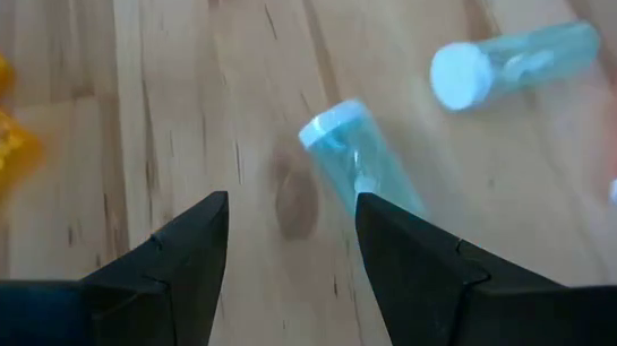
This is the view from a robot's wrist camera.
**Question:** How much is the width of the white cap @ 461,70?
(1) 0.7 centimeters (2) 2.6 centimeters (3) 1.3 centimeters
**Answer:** 2

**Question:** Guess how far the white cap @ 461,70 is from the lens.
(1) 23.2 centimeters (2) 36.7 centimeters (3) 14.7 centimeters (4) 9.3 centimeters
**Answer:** 3

